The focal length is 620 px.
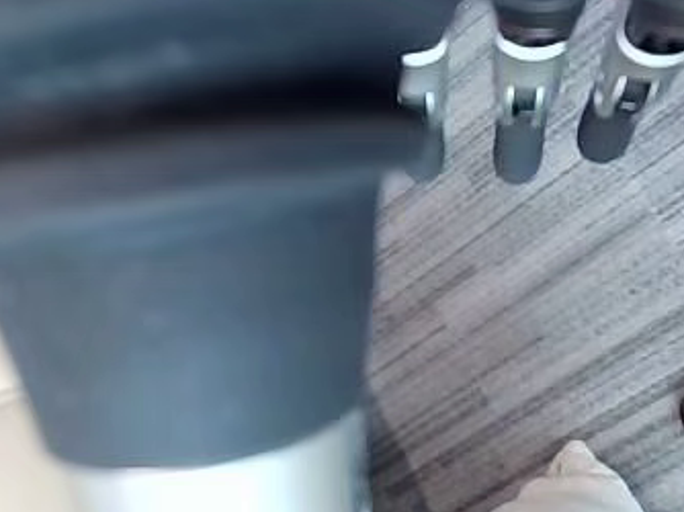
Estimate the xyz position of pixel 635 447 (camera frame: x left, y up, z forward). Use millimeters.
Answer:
(-265, -172, 515)

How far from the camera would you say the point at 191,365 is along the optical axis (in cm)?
5.3

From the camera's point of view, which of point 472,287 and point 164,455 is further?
point 472,287

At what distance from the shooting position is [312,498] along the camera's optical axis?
78 millimetres

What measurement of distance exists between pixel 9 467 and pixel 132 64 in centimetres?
40.1

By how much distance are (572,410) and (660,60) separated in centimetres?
48.9

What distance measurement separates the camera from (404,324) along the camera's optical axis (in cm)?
66.3

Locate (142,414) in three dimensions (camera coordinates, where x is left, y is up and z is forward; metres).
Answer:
(0.018, -0.014, 0.056)

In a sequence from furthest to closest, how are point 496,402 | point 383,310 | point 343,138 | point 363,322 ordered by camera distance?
1. point 383,310
2. point 496,402
3. point 363,322
4. point 343,138

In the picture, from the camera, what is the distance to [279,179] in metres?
0.054

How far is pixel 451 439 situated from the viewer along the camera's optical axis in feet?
1.989

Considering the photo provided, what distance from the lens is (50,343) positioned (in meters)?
0.052

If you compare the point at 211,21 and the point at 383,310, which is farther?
the point at 383,310

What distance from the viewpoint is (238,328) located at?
53 millimetres

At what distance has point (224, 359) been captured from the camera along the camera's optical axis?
53 mm

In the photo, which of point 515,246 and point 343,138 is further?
point 515,246

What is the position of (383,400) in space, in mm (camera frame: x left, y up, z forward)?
(-46, -156, 655)

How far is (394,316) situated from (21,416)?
37.2cm

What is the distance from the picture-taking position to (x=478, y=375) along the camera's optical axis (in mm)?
607

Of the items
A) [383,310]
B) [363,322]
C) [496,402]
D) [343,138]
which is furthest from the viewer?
[383,310]

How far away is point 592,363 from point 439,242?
20.7 cm

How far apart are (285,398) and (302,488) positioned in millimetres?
23
